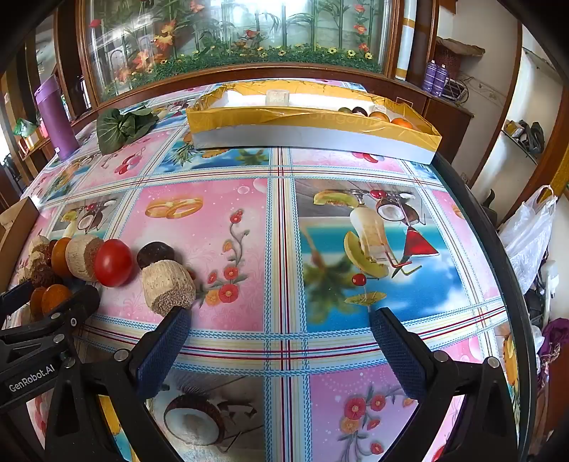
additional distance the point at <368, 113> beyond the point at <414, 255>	0.167 m
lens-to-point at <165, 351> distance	0.075 m
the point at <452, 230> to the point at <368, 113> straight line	0.261 m
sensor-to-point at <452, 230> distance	0.152 m
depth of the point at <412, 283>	0.124 m
